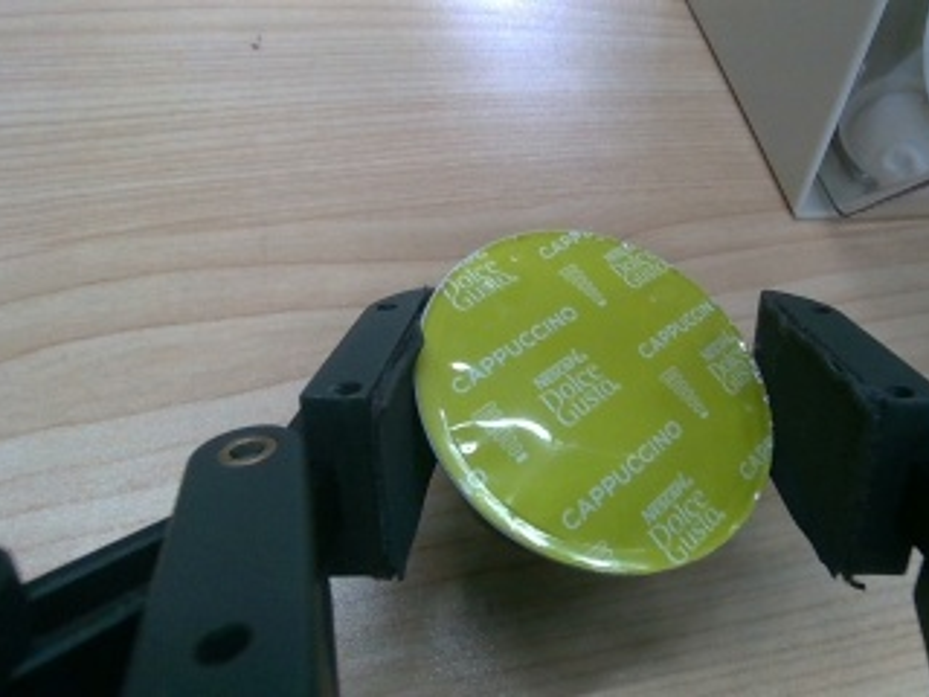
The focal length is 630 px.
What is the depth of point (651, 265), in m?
0.091
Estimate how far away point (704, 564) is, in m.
0.116
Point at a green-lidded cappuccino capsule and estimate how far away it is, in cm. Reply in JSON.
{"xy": [593, 396], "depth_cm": 7.7}
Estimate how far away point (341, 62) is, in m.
0.176
